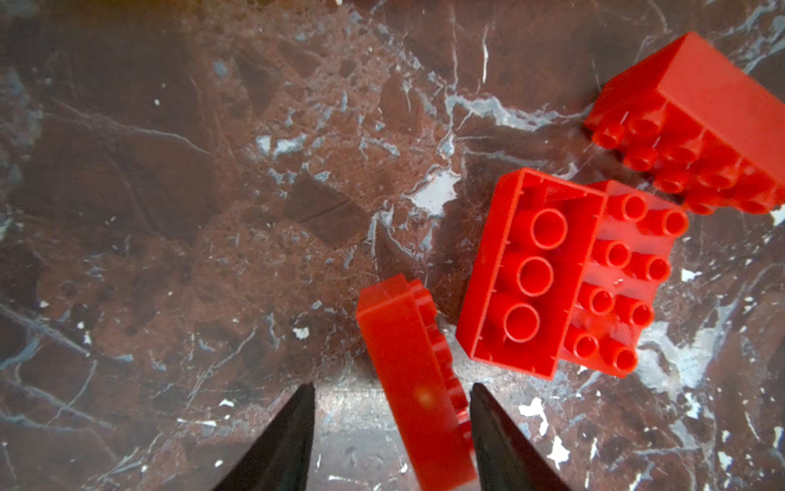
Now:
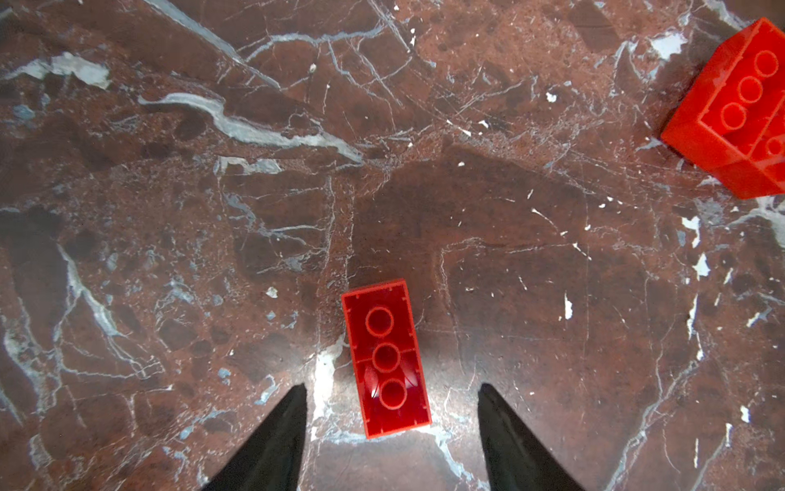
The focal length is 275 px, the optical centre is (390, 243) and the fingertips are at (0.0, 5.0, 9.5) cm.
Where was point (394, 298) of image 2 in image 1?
out of view
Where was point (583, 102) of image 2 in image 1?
[346, 321]
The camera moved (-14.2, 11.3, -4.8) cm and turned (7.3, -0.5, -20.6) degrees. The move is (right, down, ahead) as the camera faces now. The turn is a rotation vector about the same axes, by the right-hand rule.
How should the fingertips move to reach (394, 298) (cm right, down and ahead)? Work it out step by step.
Match in image 1: out of view, so can't triangulate
Depth ≈ 13.1 cm
Right of the camera ≈ 0.2 cm
Down from the camera ≈ 2.4 cm
From the fingertips = (right, down, depth) − fingertips = (0.2, 2.4, 13.1) − (0.0, 5.0, 9.5) = (0.2, -2.6, 3.6) cm
Between the fingers? no
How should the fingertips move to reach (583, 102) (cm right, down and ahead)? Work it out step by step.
Match in image 1: (346, 321)
Lens distortion: small
With the camera's turn undone = (346, 321) rotated by (-7.3, 0.5, 20.6) degrees = (315, 338)
Parallax in x = 315 − 583 = -268 px
Pixels from centre = 315 − 390 = -75 px
Depth = (focal length × move right − pixels from centre × move ahead) / parallax = (275 × (-14.2) − (-75) × (-4.8)) / (-268) = (-3905 − 360) / (-268) = -4265 / (-268) = 15.9 cm
Right of the camera ≈ 11.2 cm
Down from the camera ≈ -7.6 cm
From the fingertips = (right, down, depth) − fingertips = (11.2, -7.6, 15.9) − (0.0, 5.0, 9.5) = (11.2, -12.6, 6.4) cm
Between the fingers? no
